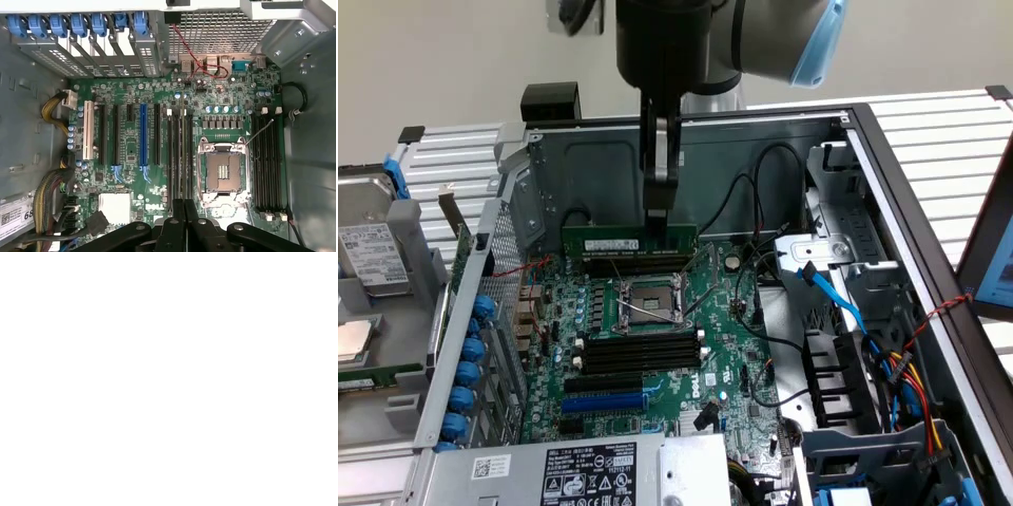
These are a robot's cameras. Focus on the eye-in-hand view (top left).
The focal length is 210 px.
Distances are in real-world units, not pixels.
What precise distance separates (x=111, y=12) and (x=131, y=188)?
0.744 feet

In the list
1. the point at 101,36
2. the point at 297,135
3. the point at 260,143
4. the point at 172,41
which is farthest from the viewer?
the point at 260,143

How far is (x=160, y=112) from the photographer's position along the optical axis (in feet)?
1.026

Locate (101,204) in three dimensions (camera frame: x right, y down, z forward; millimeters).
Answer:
(-94, 109, 294)

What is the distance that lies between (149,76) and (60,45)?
132mm

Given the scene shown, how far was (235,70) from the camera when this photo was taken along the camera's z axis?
0.313m

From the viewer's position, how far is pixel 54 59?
247 mm

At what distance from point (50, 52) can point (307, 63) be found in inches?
11.65

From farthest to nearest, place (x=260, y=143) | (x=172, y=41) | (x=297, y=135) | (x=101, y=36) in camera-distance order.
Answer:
(x=260, y=143) > (x=297, y=135) > (x=172, y=41) > (x=101, y=36)

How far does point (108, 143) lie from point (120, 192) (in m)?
0.075

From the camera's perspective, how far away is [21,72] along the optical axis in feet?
0.743

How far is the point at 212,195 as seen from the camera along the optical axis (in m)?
0.298

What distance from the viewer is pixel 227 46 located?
262 mm

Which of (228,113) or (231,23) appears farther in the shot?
(228,113)

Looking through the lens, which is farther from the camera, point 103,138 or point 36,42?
point 103,138

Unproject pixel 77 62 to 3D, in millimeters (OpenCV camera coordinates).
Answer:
(-116, -84, 262)

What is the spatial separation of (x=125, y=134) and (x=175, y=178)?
98mm

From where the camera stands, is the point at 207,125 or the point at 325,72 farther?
the point at 207,125

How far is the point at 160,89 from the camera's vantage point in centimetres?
31.6

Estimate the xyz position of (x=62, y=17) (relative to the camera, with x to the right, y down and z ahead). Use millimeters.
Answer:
(-100, -106, 195)

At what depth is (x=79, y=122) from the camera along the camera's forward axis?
1.020 feet

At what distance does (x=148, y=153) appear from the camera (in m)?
0.308

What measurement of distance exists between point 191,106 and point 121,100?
107 millimetres
